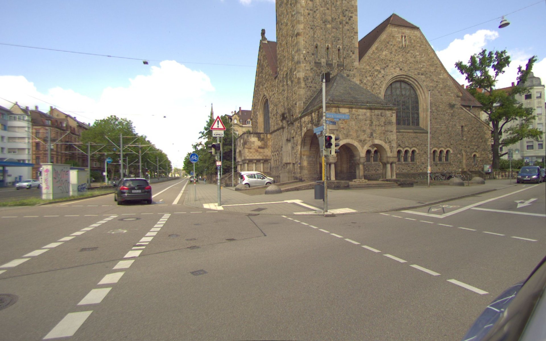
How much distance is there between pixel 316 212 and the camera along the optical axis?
38.9 feet

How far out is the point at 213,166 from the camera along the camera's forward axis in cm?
5008

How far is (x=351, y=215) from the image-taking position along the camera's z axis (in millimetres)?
10827

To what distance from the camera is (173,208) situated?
1377 cm

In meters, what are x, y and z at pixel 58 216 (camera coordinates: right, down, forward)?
(-8.09, 1.83, 10.84)

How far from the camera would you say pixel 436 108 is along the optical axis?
34.9m

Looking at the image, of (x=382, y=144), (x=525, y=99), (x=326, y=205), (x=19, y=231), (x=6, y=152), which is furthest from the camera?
(x=6, y=152)

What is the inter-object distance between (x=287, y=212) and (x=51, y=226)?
818 centimetres

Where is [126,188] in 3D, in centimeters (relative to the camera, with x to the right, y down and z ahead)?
(-756, 110, 1495)

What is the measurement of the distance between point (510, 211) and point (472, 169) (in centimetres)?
3205

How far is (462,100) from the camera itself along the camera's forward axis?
36.0 meters

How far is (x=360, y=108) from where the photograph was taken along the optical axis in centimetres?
2374

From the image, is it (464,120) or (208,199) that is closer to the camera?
(208,199)

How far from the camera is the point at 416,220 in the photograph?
9254mm

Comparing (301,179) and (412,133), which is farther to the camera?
(412,133)

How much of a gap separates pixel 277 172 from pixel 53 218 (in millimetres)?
26406

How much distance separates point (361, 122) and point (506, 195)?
1077cm

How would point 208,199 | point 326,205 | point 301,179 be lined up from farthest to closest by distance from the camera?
point 301,179 > point 208,199 > point 326,205

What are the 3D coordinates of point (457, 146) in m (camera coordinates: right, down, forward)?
(23.86, -2.55, 35.70)

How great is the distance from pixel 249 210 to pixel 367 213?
16.3ft

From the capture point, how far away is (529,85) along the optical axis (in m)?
61.1

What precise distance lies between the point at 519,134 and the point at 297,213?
59718 millimetres

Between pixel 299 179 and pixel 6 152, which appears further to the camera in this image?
pixel 6 152
